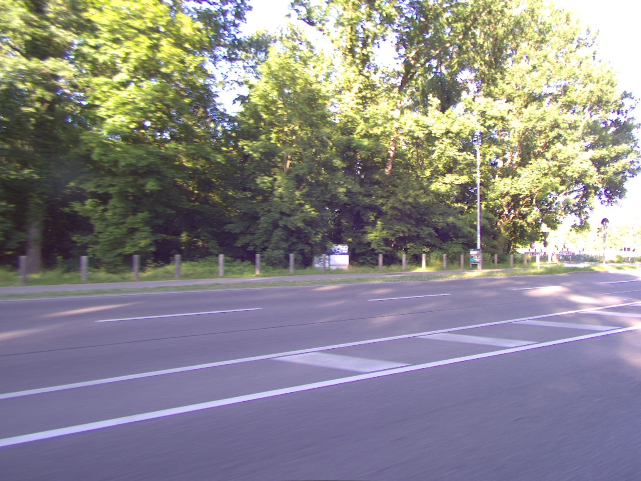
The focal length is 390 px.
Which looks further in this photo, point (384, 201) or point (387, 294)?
point (384, 201)

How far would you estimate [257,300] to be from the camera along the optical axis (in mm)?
9007

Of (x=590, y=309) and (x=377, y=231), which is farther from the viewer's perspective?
(x=377, y=231)

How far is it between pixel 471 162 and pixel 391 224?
867cm

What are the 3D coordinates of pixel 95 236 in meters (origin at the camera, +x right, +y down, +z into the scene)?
(-9.51, -0.17, 16.85)

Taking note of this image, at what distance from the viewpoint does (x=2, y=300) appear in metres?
8.23

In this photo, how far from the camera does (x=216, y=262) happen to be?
59.3ft

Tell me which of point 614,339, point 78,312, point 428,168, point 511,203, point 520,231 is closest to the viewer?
point 614,339

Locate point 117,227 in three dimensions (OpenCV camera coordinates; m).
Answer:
(-8.54, -0.55, 16.81)

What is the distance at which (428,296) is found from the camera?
9944 mm

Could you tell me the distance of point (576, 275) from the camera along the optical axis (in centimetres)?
1705

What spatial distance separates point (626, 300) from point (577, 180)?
21843 millimetres

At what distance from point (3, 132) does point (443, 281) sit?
17.9 metres

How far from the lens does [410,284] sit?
12.5 m

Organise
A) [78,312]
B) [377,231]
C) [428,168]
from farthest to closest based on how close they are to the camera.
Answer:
1. [428,168]
2. [377,231]
3. [78,312]

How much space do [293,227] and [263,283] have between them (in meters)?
8.31

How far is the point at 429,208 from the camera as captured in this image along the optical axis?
25.3 m

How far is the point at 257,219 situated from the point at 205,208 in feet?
10.6

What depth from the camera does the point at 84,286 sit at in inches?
431

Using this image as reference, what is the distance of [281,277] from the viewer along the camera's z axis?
1393 centimetres

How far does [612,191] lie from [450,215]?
1396cm

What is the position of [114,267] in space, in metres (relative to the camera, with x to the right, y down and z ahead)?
(-8.91, 1.11, 17.21)

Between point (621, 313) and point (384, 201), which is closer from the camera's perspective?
point (621, 313)
